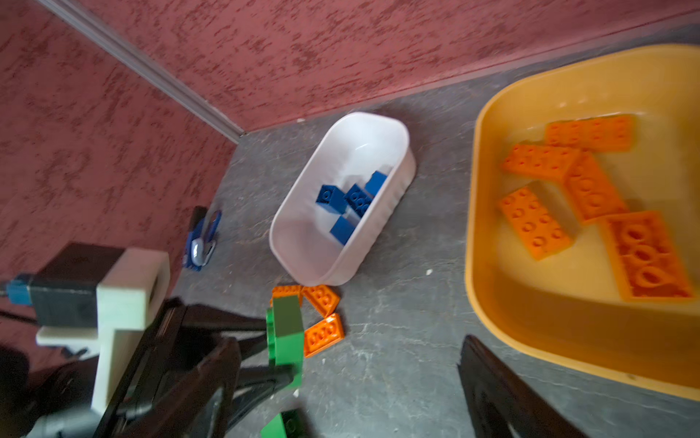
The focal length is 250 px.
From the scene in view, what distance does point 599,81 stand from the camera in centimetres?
23.3

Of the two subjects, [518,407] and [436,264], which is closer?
[518,407]

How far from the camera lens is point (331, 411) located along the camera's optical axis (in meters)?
0.30

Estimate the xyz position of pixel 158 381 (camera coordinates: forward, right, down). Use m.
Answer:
(0.151, -0.115, 0.097)

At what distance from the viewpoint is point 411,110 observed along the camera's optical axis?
1.369ft

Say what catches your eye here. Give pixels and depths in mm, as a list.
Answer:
- white tub [377,213]: 320 mm
- yellow-orange tub [473,227]: 228 mm

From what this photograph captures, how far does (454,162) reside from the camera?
33.7cm

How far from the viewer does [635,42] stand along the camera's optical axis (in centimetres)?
27.0

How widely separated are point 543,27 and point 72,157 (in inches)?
35.16

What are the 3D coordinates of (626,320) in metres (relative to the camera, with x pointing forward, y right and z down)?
(0.197, 0.225, 0.081)

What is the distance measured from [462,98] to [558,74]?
137mm

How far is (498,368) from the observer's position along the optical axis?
0.248 ft

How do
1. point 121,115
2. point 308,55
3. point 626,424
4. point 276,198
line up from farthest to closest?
1. point 121,115
2. point 276,198
3. point 308,55
4. point 626,424

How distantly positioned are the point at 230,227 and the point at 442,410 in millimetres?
552

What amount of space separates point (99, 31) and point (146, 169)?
29.0 centimetres

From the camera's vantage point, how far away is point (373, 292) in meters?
0.33

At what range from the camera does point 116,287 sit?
4.63 inches

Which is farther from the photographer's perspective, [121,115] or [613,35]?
[121,115]
